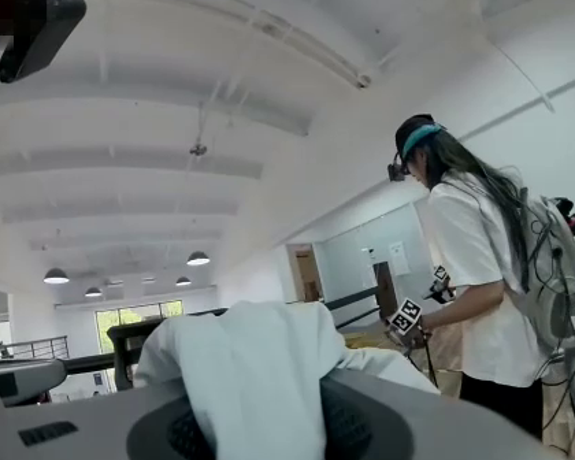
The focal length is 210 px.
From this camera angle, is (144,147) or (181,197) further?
(181,197)

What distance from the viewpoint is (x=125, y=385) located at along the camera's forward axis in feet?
0.928

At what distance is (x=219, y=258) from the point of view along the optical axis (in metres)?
6.888

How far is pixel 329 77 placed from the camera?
2526mm

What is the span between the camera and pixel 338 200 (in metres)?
3.022

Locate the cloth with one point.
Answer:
(244, 401)

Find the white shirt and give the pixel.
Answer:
(500, 341)

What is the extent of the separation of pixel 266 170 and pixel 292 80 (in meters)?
2.070

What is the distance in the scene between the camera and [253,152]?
12.665ft

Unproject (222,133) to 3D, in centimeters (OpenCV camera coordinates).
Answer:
(-102.1, -158.3, 318.6)

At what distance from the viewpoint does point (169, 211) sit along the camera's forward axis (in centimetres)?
450.8

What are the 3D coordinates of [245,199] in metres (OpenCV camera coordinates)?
(-1.038, -0.788, 5.173)

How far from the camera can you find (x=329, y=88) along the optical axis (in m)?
2.706

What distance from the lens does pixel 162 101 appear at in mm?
2106

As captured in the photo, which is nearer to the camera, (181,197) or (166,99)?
(166,99)

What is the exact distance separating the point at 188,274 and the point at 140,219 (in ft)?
9.915

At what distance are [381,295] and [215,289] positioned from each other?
19.740 feet

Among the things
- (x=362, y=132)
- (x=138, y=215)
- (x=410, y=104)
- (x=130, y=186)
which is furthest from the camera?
(x=138, y=215)

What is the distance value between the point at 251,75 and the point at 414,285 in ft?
15.201
